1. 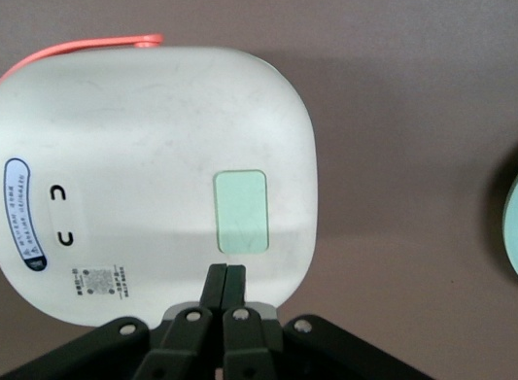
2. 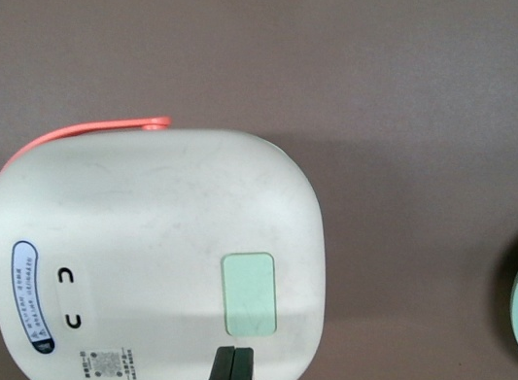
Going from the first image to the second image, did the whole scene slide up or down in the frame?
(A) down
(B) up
A
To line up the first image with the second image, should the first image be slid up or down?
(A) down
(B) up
A
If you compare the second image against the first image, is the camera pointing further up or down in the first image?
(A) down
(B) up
A
